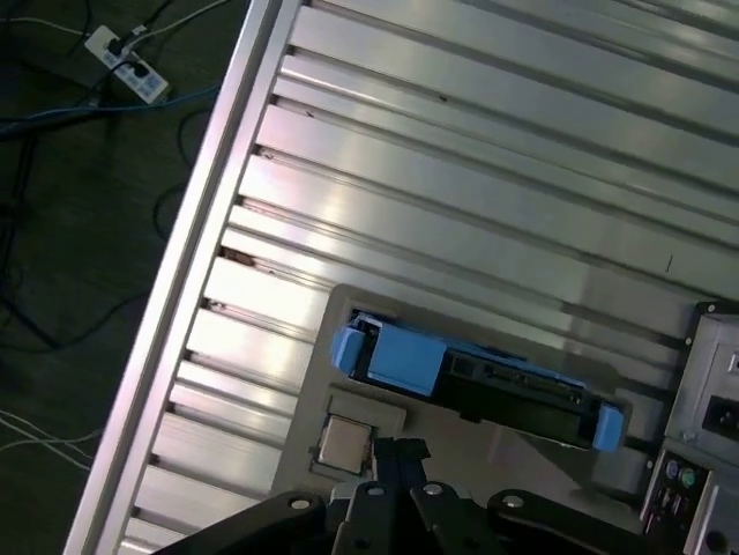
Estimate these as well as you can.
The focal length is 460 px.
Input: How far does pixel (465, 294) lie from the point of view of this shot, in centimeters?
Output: Around 33.9 centimeters
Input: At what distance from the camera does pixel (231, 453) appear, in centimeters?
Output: Around 33.4 centimeters
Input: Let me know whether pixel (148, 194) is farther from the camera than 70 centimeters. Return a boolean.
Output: True
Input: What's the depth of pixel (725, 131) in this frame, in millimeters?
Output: Around 345 millimeters
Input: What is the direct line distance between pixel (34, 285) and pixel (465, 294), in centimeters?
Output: Around 124.0 centimeters
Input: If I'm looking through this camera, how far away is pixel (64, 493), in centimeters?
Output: Around 116.6 centimeters
